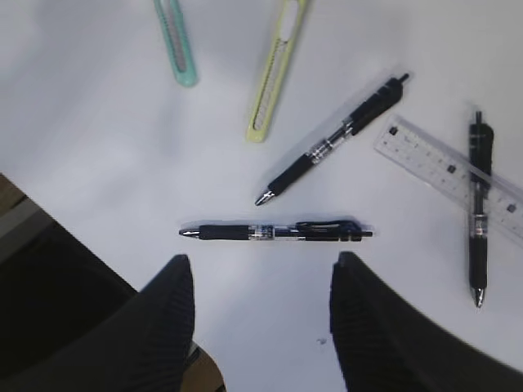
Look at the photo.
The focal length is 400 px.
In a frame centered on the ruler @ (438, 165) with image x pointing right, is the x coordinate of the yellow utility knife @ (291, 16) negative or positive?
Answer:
negative
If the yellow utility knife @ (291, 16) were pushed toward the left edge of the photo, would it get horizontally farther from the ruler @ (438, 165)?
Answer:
yes
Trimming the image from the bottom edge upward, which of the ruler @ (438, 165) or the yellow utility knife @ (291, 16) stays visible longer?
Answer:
the yellow utility knife
